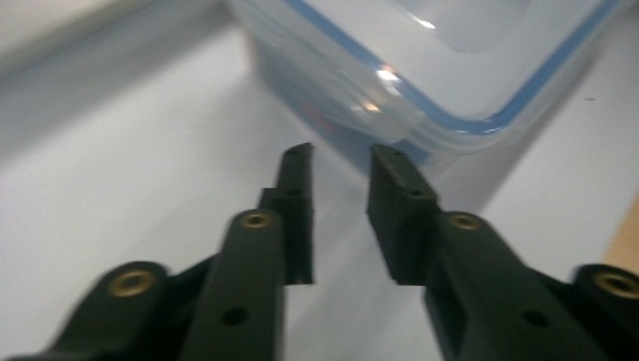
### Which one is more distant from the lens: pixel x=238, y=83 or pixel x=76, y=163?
Pixel x=238, y=83.

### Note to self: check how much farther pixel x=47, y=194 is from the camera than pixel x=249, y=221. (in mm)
About 60 mm.

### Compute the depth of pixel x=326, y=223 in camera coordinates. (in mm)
About 146 mm.

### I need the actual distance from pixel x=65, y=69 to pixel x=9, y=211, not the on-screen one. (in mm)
About 74 mm.

